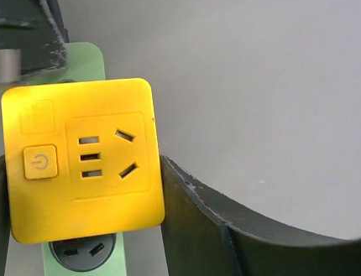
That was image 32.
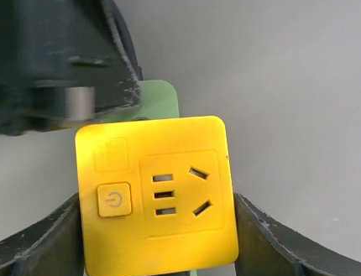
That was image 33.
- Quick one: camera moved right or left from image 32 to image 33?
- left
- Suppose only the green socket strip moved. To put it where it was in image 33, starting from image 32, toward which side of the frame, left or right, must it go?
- right
